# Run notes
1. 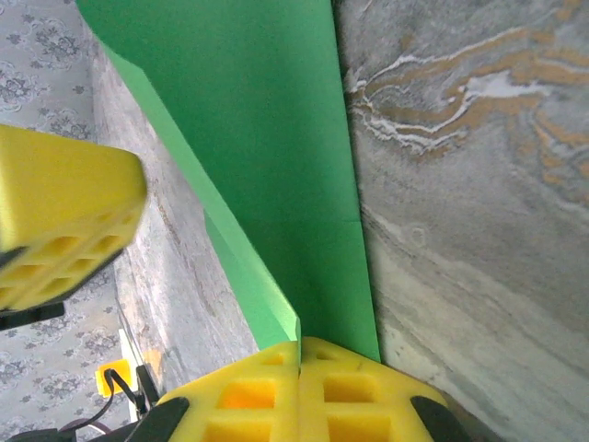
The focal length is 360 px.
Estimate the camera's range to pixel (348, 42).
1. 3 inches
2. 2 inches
1
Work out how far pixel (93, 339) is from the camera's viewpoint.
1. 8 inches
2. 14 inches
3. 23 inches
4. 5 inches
3
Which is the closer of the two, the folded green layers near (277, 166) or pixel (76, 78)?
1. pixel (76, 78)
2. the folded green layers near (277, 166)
2
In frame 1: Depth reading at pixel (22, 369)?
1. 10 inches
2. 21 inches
2
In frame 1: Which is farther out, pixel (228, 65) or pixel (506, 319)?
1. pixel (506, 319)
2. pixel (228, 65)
2
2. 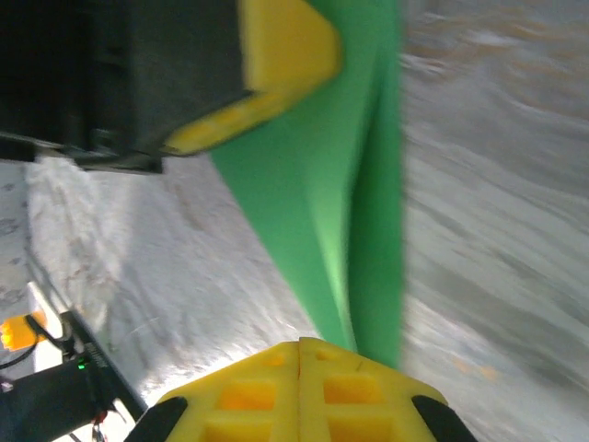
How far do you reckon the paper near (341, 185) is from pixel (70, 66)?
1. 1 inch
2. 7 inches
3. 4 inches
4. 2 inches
3
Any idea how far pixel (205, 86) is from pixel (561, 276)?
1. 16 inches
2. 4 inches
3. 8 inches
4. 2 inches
2
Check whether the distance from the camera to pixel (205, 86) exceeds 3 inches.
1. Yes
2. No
1
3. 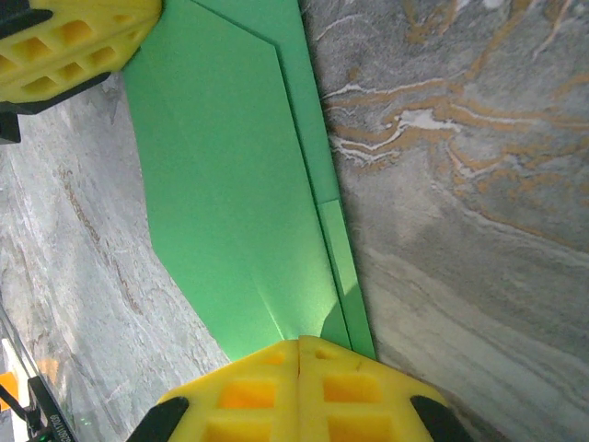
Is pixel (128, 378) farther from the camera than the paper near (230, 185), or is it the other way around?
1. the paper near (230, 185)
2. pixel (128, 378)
2
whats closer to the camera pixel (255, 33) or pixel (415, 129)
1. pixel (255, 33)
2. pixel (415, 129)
2
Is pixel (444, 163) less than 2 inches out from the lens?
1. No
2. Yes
1
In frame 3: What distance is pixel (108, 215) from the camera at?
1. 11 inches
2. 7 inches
2
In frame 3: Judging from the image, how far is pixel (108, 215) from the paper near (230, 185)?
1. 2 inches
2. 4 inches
2
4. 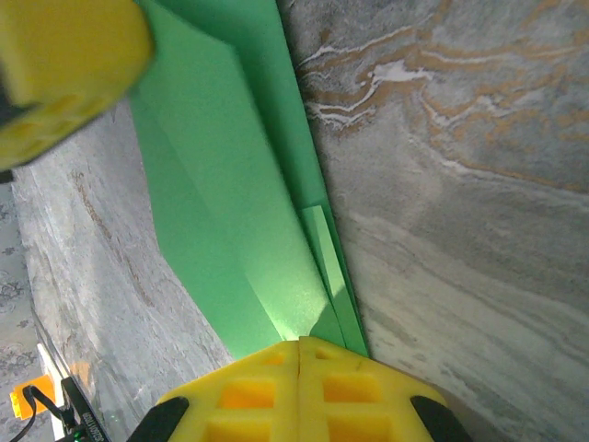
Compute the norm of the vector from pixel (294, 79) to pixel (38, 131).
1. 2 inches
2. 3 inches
2
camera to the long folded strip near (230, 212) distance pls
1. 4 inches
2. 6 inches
1
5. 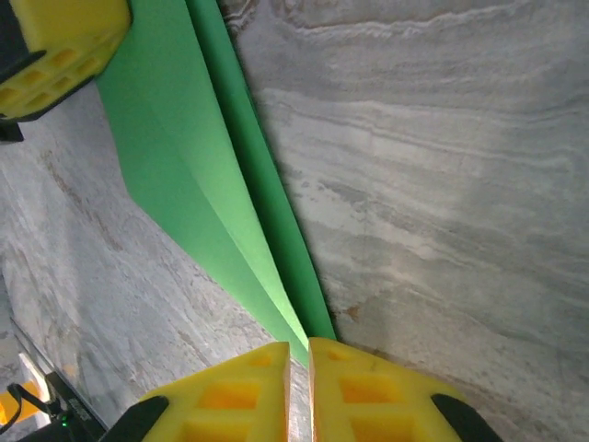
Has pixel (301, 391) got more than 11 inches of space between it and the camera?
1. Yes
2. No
2
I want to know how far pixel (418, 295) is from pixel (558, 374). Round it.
1 inch
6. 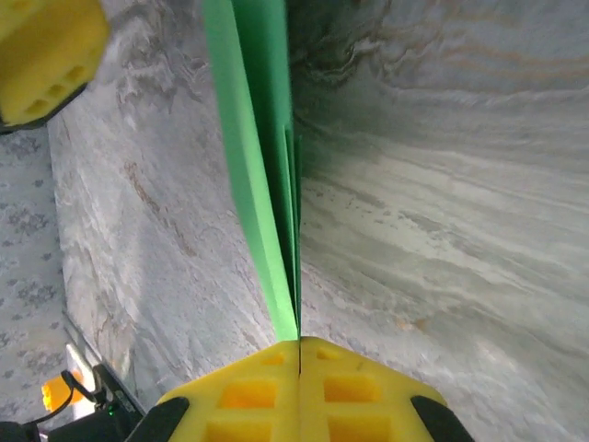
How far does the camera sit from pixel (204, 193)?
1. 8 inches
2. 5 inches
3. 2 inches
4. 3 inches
1
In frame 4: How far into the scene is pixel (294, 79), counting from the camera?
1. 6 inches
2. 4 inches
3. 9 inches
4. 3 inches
4
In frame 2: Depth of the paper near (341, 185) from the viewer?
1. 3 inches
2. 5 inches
2
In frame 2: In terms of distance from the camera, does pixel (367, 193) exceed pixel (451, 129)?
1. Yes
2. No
1
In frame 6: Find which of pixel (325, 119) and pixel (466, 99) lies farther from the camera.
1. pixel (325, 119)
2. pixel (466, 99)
1
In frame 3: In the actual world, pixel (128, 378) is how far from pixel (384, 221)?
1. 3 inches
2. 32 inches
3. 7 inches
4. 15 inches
3
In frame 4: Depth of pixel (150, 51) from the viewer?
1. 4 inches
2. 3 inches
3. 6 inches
1
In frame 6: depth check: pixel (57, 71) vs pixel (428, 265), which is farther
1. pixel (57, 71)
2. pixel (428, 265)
1
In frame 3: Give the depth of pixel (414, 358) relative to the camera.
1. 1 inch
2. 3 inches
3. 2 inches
2
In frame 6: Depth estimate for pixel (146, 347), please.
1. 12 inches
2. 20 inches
1
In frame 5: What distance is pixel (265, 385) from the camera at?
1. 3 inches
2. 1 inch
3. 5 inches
1
